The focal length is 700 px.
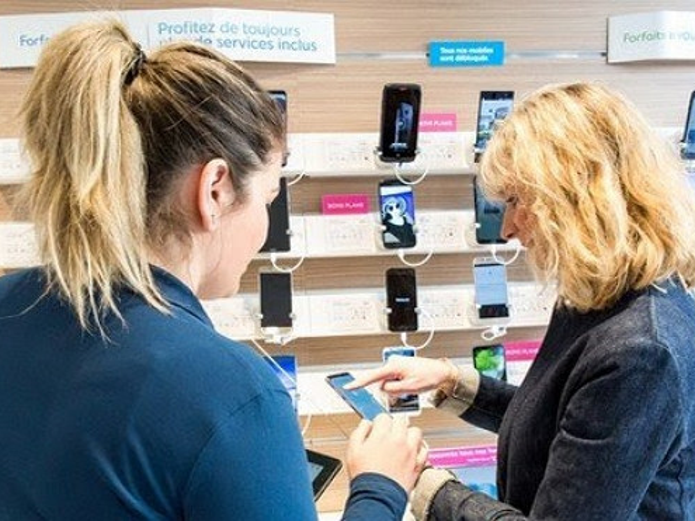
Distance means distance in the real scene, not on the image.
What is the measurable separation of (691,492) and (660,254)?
341 millimetres

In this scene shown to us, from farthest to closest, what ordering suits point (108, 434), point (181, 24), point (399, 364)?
point (181, 24)
point (399, 364)
point (108, 434)

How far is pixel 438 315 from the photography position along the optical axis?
74.9 inches

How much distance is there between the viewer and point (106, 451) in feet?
1.85

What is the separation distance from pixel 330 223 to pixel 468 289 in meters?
0.42

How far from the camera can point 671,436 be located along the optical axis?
87 centimetres

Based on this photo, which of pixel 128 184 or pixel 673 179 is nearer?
pixel 128 184

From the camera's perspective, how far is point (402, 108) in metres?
1.77

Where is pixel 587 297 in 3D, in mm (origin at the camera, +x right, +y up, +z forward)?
(328, -50, 946)

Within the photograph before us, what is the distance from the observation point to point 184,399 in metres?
0.56

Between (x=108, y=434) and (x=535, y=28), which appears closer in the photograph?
(x=108, y=434)

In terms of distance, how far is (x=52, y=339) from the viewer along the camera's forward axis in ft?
1.98

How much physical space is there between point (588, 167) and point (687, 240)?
0.17 m

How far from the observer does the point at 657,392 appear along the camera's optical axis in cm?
85

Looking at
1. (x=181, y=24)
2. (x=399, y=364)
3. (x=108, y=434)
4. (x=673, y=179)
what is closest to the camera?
(x=108, y=434)

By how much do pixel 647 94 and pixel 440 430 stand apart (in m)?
1.14

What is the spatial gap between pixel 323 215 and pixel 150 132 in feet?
4.02

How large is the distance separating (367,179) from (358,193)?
5 cm

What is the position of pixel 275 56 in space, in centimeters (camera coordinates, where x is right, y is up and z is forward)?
(-19, 53, 183)

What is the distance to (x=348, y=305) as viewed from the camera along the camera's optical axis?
1892mm

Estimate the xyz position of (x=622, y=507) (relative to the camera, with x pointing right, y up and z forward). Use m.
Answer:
(0.35, -0.31, 0.88)

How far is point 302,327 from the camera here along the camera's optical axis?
6.15 ft

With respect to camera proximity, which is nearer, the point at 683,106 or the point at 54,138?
the point at 54,138
